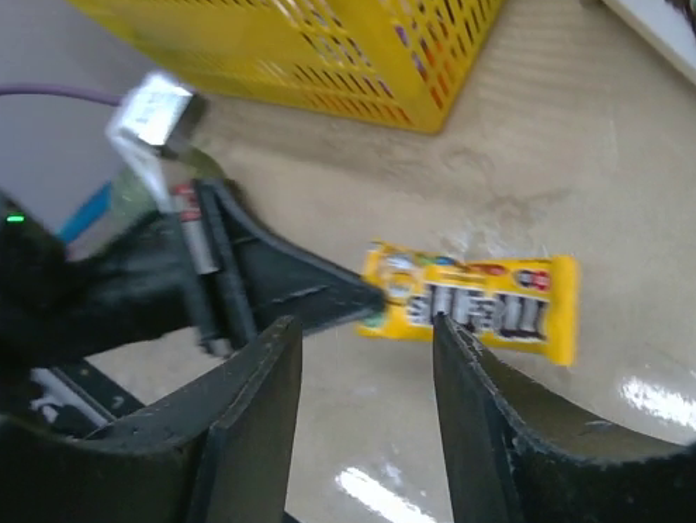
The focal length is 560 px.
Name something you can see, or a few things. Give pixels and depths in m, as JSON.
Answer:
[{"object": "packet", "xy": [485, 301], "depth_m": 0.303}]

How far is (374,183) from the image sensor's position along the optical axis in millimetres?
540

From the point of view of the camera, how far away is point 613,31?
1.560ft

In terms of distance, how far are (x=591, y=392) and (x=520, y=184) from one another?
0.181 metres

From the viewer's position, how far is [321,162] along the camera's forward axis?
584mm

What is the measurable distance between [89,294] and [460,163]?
33.1 centimetres

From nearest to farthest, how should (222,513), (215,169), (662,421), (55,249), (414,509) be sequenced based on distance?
(222,513) < (55,249) < (662,421) < (414,509) < (215,169)

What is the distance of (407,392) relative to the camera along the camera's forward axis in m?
0.447

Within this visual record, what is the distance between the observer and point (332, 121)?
23.56 inches

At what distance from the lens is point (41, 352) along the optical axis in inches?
12.38

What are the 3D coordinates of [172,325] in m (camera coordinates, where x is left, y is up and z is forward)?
(0.099, -0.036, 0.317)

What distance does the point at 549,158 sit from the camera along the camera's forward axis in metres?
0.462

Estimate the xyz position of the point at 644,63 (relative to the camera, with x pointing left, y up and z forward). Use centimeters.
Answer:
(-24.9, 16.6, 45.1)

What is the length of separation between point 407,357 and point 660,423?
19.0cm

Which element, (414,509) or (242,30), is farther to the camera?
(242,30)

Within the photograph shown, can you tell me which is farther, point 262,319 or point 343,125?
point 343,125

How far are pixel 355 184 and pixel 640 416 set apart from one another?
32.3 cm

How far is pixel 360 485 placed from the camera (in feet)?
1.434
